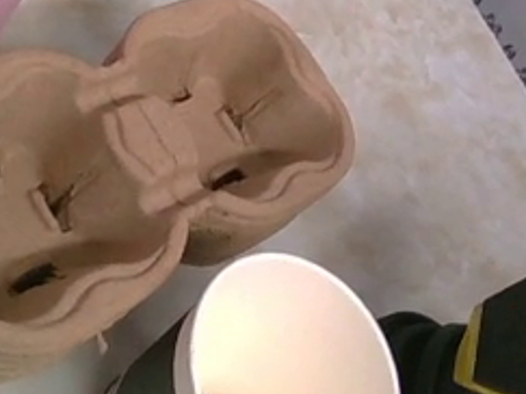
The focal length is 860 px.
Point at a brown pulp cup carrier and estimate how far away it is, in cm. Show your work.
Location: (27, 189)
Endpoints: (21, 50), (157, 286)
Apparent size = √((157 − 21)² + (286 − 50)²) = 272 px
Physical size ≈ 10.2 cm
Distance from the camera = focal length × physical size / apparent size = 860 × 10.2 / 272 = 32.2 cm
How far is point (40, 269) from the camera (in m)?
0.322
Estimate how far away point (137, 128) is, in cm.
32.9
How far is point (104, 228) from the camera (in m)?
0.335
